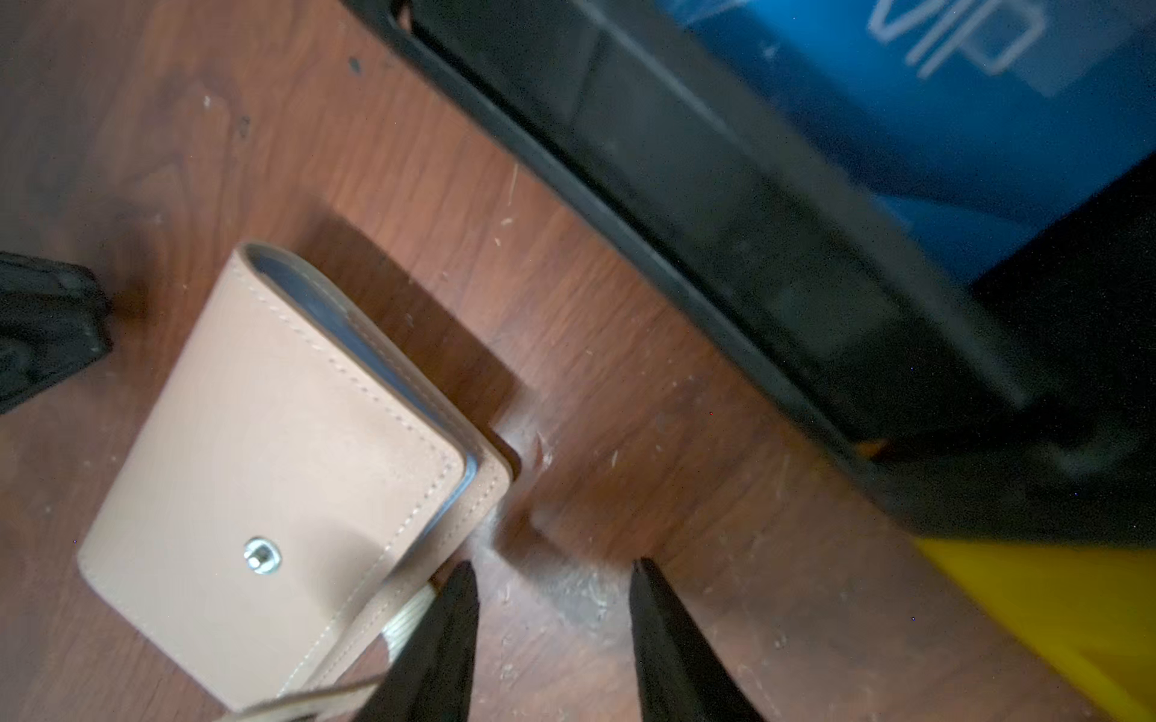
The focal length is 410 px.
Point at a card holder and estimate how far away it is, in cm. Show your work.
Location: (307, 482)
Endpoints: (162, 392), (402, 605)
Span in pixels = √((402 − 162)² + (605 − 392)²) = 321 px
True span ≈ 7.7 cm
Depth = focal length × true span ÷ span in pixels = 410 × 7.7 ÷ 321 = 9.8 cm
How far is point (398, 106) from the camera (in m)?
0.09
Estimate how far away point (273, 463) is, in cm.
9.4
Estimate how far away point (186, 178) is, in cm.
10.6
